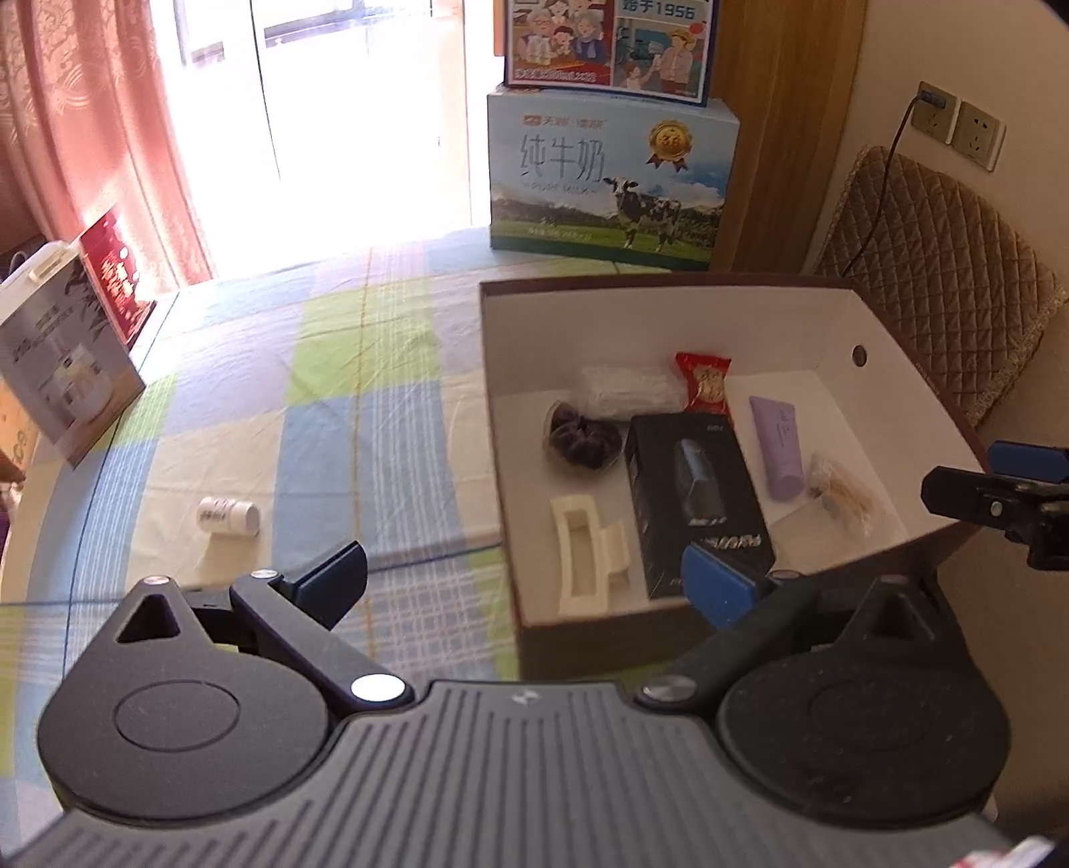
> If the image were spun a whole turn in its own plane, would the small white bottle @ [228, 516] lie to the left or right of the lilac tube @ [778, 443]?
left
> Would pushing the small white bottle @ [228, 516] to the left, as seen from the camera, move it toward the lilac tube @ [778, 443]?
no
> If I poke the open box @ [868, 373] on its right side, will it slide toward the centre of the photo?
yes
